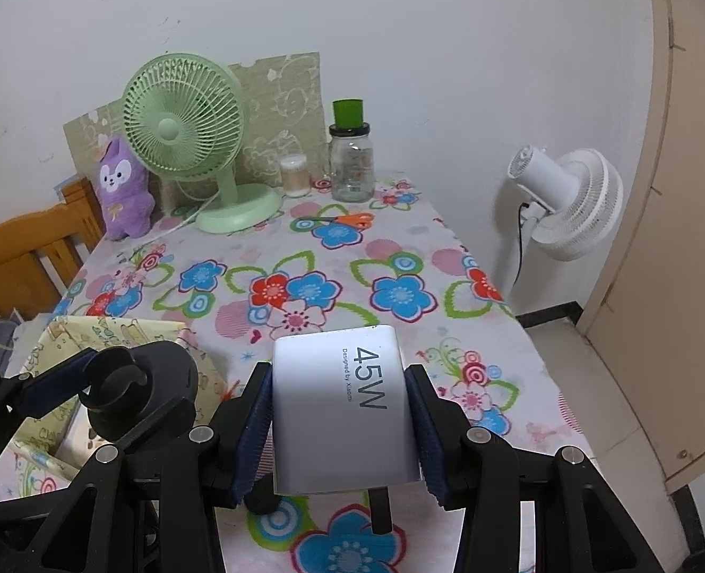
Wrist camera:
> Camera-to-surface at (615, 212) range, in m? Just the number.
0.505
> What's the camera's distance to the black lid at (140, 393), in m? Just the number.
0.119
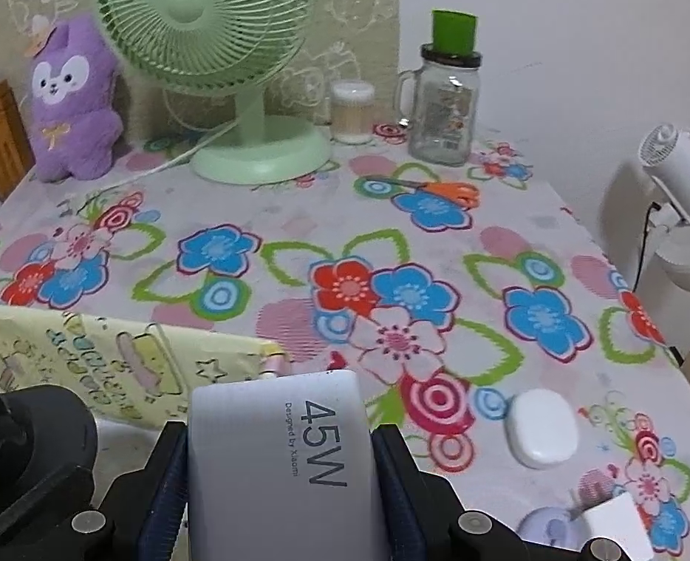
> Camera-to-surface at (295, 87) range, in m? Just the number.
0.594
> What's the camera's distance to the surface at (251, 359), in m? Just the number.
0.192
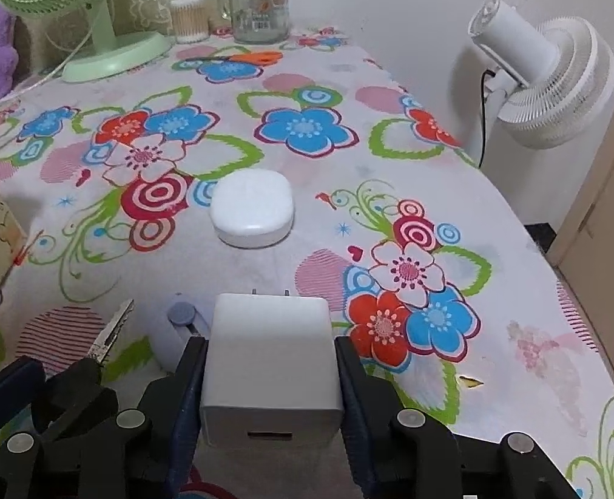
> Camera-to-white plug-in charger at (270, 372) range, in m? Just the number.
0.099
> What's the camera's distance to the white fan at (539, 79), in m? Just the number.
0.508
